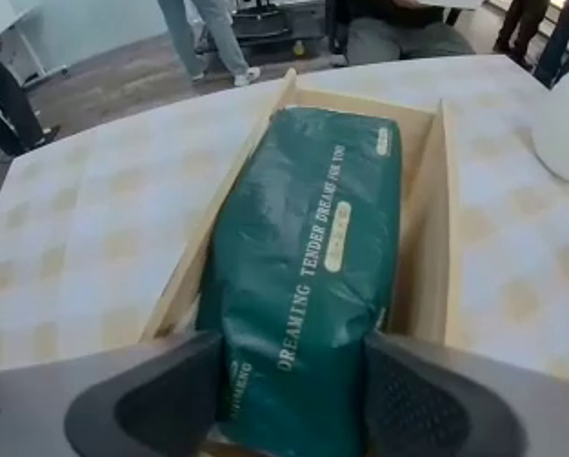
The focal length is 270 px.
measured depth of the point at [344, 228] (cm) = 9.6
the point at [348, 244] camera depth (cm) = 9.4
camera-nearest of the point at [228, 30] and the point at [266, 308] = point at [266, 308]
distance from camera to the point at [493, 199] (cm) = 20.7
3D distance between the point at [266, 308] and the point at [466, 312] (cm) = 15.5
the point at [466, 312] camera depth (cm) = 16.5
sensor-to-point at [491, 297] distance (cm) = 16.7
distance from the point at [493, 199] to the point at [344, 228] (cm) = 20.0
